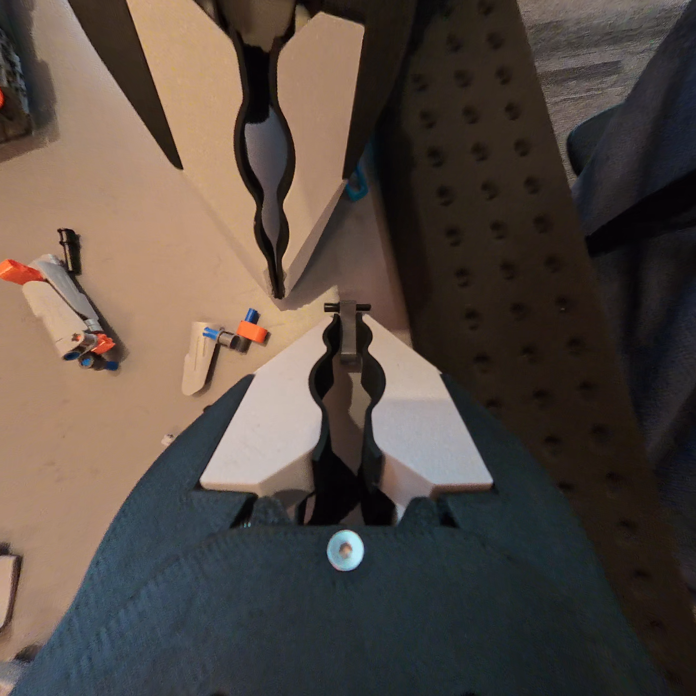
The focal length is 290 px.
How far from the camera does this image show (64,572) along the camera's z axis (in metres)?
0.148

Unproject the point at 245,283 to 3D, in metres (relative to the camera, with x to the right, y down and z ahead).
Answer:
(-0.058, -0.036, 0.165)

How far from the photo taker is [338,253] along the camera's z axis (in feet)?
0.550

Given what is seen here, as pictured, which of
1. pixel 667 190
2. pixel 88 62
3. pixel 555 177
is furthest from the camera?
pixel 88 62

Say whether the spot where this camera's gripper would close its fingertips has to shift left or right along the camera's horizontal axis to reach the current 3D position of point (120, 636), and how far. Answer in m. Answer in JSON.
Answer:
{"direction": "left", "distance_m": 0.032}

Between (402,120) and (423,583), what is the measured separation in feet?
0.627

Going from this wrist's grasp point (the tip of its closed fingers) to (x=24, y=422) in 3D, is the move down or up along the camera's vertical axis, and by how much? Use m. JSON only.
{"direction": "down", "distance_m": 0.055}

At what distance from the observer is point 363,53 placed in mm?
88

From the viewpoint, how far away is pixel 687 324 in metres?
0.130

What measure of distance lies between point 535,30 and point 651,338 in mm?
1550

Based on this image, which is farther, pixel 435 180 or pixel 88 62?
pixel 88 62

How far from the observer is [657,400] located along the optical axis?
143mm

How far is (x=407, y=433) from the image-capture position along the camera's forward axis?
7.5 cm

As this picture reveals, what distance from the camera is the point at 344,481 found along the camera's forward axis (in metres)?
0.154

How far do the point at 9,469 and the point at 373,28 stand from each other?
251mm

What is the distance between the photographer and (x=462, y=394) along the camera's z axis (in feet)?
0.285

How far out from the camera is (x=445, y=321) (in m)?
0.144

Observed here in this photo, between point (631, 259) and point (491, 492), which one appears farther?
point (631, 259)

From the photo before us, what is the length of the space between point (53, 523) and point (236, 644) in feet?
0.598

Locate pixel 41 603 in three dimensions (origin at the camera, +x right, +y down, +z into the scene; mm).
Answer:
(-154, 128, 146)

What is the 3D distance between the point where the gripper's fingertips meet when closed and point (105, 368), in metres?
0.131

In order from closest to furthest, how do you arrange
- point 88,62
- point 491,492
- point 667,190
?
point 491,492, point 667,190, point 88,62

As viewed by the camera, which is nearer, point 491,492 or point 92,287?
point 491,492

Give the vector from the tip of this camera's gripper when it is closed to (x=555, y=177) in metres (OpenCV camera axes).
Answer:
(0.108, -0.073, 0.001)

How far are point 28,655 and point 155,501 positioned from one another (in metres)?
0.187

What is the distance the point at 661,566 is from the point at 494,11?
293 millimetres

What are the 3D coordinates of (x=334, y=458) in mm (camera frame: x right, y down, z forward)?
(-7, 59, 155)
